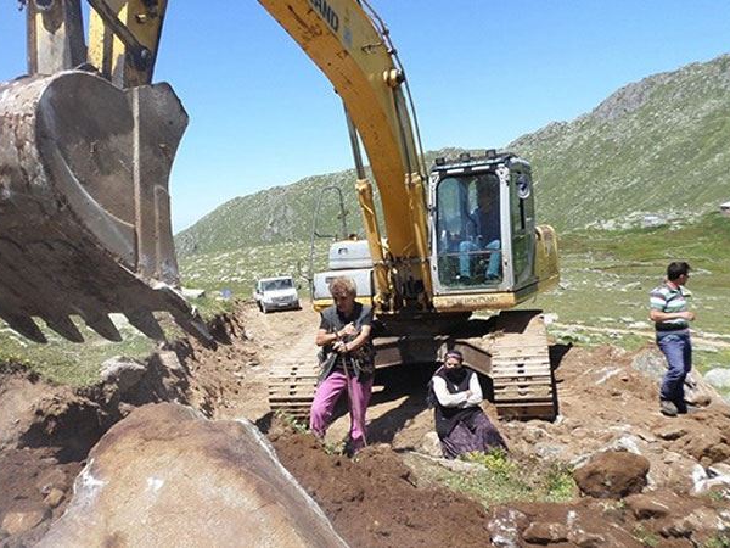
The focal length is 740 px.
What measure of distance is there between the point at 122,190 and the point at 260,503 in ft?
6.39

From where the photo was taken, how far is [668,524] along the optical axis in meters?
4.30

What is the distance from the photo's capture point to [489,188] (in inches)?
366

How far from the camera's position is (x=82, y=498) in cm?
316

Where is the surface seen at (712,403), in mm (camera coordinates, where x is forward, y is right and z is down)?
(8286, 3810, 1424)

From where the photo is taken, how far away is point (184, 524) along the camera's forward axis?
295cm

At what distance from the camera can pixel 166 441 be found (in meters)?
3.33

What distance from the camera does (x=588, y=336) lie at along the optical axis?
46.4ft

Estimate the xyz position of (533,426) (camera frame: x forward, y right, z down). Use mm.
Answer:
(7808, 1762, 1600)

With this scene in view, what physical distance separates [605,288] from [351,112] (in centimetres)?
1880

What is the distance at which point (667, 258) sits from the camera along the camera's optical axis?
36.8 meters

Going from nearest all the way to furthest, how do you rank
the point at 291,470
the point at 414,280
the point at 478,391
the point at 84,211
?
the point at 84,211
the point at 291,470
the point at 478,391
the point at 414,280

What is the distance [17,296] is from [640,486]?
416 centimetres

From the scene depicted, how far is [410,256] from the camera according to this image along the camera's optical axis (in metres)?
9.28

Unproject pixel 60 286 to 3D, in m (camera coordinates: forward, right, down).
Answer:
(4.13, -1.74, 0.07)

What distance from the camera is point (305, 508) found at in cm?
329

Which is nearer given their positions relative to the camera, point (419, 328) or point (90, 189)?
point (90, 189)

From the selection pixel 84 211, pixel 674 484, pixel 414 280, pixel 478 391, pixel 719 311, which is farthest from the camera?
pixel 719 311

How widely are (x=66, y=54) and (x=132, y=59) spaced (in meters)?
0.39

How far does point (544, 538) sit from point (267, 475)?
1789mm

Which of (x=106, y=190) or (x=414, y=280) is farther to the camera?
(x=414, y=280)

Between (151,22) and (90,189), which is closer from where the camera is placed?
(90,189)

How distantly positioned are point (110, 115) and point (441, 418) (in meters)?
4.22
